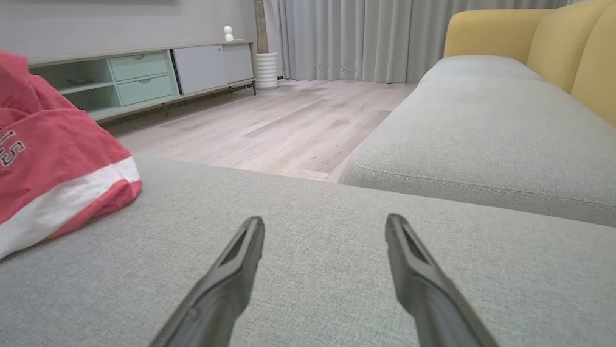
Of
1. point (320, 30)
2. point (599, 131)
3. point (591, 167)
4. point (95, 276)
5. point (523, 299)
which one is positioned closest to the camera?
point (523, 299)

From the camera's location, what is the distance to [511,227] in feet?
0.91

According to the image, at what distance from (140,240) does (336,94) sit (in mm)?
2843

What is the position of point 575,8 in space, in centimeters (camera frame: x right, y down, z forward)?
(122.7, -75.9, 133.7)

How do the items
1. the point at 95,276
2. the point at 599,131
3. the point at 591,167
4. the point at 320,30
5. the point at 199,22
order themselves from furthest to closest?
the point at 320,30, the point at 199,22, the point at 599,131, the point at 591,167, the point at 95,276

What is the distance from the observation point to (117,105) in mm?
1973

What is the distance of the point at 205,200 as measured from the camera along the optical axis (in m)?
0.35

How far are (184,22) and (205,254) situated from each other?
296.4 centimetres

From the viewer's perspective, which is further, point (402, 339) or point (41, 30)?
point (41, 30)

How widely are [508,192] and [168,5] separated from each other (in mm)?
2891

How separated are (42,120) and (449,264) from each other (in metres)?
0.41

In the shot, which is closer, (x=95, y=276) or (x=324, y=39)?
(x=95, y=276)

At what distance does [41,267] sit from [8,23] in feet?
7.18

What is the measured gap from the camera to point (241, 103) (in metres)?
2.78

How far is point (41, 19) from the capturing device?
5.931 ft

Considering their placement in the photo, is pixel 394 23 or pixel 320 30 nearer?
pixel 394 23

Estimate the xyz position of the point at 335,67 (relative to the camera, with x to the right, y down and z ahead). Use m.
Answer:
(0.344, -1.282, 3.771)

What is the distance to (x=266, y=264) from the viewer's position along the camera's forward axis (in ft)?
0.77

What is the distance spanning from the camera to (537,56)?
6.003 ft

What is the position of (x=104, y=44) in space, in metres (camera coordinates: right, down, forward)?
(-1.390, -0.878, 2.145)

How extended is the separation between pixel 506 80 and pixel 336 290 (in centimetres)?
127.5

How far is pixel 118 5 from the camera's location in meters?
2.19

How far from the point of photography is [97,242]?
283mm
